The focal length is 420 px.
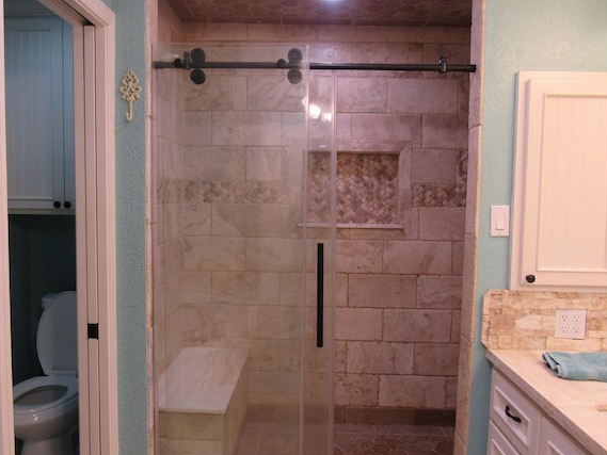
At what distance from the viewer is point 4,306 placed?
1073 millimetres

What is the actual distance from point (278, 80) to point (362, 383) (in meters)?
2.05

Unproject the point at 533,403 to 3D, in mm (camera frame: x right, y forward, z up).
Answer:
(742, 1359, -567)

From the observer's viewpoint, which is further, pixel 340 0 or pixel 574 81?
pixel 340 0

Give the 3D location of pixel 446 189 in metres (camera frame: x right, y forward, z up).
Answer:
(0.94, 2.76, 0.25)

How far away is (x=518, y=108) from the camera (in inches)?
63.8

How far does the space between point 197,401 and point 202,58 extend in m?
1.53

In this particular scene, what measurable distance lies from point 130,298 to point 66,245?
112cm

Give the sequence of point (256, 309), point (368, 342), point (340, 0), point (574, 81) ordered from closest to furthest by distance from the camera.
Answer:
point (574, 81) < point (256, 309) < point (340, 0) < point (368, 342)

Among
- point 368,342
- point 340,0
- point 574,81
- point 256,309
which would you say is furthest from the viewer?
point 368,342

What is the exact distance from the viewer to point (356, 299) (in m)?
2.82

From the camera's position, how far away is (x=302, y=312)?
192cm

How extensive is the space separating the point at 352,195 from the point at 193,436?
1.72 meters

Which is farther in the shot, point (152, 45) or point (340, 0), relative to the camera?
point (340, 0)

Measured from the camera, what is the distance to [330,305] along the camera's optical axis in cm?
193

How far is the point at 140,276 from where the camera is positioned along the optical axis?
1.67 metres

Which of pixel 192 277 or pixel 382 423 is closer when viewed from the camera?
pixel 192 277

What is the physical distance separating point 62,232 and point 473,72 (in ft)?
7.80

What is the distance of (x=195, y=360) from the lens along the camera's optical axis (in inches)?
76.7

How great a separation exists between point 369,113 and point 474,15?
1.08m

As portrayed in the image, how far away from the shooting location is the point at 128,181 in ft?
5.45

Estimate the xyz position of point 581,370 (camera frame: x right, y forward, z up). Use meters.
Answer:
(0.92, 1.40, -0.47)

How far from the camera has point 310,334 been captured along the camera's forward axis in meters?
1.93
